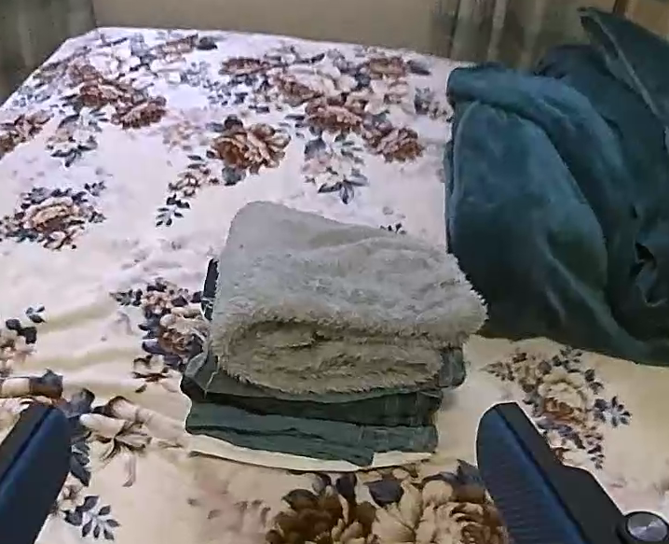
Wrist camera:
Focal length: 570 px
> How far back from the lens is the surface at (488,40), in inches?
It's 65 inches away.
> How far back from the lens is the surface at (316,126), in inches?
It's 49 inches away.
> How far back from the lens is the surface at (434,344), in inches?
It's 25 inches away.
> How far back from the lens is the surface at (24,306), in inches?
It's 31 inches away.
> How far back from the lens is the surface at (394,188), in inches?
It's 44 inches away.
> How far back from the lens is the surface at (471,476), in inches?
It's 28 inches away.
